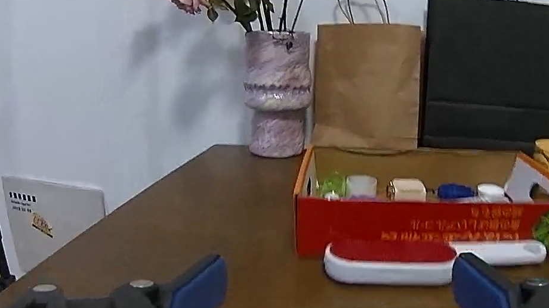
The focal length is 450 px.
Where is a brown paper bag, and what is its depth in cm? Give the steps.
Location: (367, 64)
Edge pixels: (315, 62), (419, 67)
Apparent size = √((419 − 315)² + (67 − 62)²) = 104 px
Physical size ≈ 20.7 cm
Distance = focal length × physical size / apparent size = 450 × 20.7 / 104 = 89.6 cm
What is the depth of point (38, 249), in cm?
112.4
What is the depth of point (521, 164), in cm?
64.7
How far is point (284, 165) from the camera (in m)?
0.81
